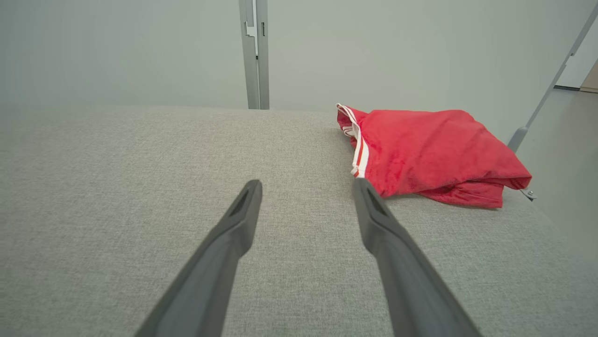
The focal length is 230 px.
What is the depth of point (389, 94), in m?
0.784
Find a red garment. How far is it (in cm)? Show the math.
Pixel: (430, 155)
Opposite edges: (353, 146), (521, 163)
Size in the image = √((521 − 353)² + (163 − 146)²) = 169 px
Real size ≈ 20.2 cm
Distance from the camera = focal length × real size / size in the image = 230 × 20.2 / 169 = 27.5 cm
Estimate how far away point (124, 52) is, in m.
0.691
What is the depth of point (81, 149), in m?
0.314
